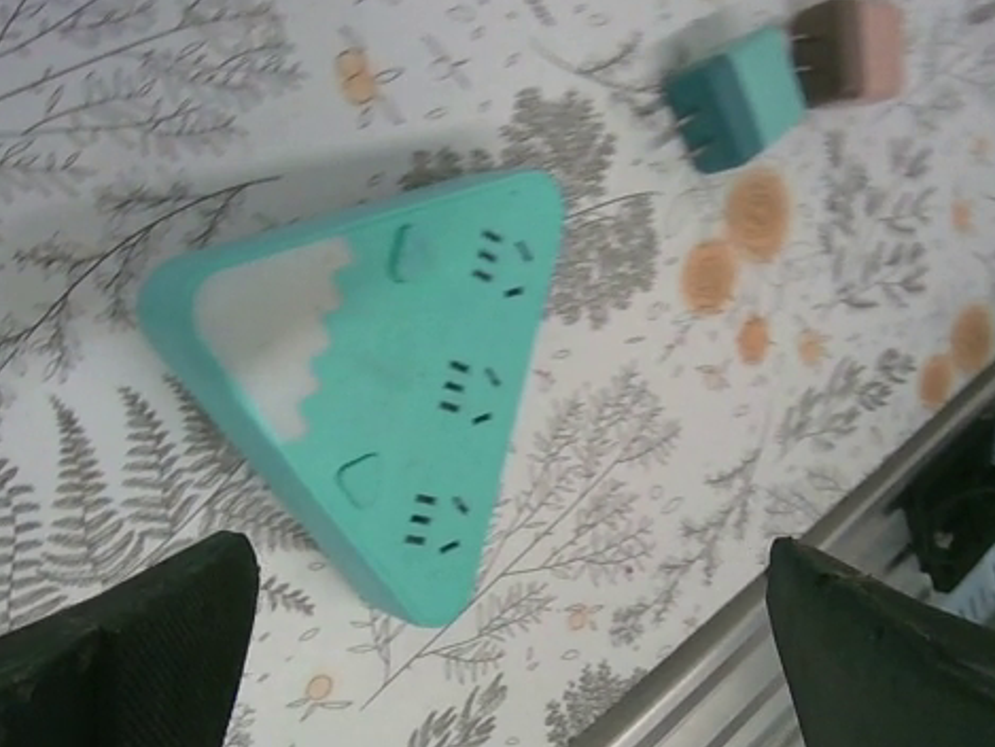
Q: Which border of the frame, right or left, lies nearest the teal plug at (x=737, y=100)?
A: right
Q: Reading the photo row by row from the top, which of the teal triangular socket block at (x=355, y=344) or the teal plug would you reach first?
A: the teal plug
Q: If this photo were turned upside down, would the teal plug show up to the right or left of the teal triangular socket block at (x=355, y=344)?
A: left
